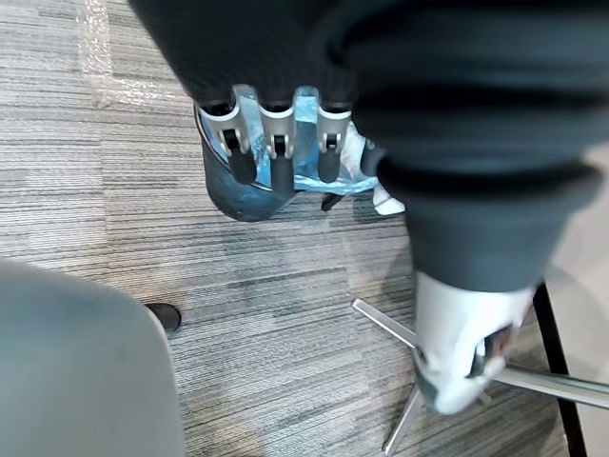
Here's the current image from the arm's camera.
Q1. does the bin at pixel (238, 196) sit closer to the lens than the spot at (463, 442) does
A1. yes

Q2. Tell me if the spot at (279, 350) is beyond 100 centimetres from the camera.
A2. no

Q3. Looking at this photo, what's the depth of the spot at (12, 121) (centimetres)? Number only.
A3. 48.8

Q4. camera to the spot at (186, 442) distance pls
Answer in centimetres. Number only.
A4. 49.2

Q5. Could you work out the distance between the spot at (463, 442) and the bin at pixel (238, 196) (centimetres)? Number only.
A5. 77.8

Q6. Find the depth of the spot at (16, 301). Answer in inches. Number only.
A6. 4.2

